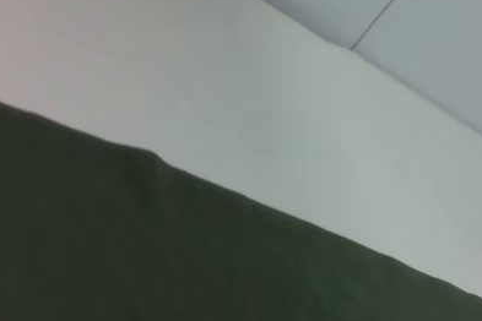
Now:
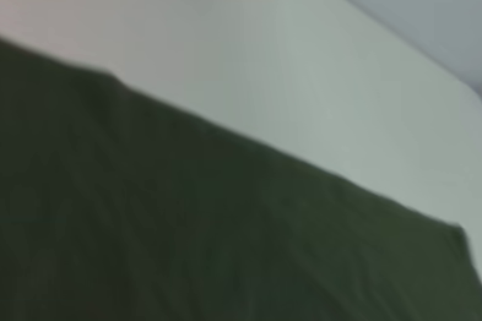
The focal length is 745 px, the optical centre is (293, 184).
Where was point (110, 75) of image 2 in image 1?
[151, 153]
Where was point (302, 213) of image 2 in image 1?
[352, 298]
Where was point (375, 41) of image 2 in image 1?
[426, 120]
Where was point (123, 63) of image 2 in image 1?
[165, 141]
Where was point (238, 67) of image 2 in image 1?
[284, 146]
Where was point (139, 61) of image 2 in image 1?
[181, 140]
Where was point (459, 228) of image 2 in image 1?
out of view
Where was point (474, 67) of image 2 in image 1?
out of view
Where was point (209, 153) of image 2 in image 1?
[252, 234]
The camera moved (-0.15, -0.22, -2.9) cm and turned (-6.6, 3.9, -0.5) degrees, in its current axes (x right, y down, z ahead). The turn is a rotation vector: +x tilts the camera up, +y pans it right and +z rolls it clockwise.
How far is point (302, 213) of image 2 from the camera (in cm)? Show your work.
In image 1: (352, 298)
Lens distortion: small
Without the rotation = (352, 298) rotated by (6.6, -3.9, 0.5) degrees = (300, 211)
Parallax in x = 300 - 302 = -2 px, too small to triangulate
Depth ≈ 51.1 cm
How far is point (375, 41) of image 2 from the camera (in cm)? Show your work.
In image 1: (426, 120)
Lens distortion: small
Without the rotation = (426, 120) rotated by (6.6, -3.9, 0.5) degrees = (377, 34)
Parallax in y = 34 - 41 = -7 px, too small to triangulate
Depth ≈ 93.5 cm
